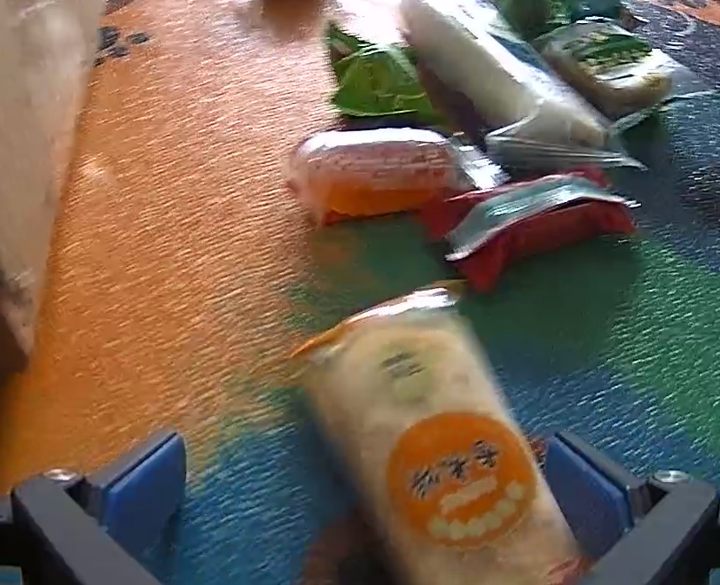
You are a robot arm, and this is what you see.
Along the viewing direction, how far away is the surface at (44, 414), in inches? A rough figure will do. ~6 in.
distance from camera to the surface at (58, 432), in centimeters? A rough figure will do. ~16 cm.
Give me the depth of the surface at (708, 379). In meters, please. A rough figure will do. ~0.17 m.
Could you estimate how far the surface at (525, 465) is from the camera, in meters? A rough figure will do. ~0.13 m.
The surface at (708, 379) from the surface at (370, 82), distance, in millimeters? ~149 mm.
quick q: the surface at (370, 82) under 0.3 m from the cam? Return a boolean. True
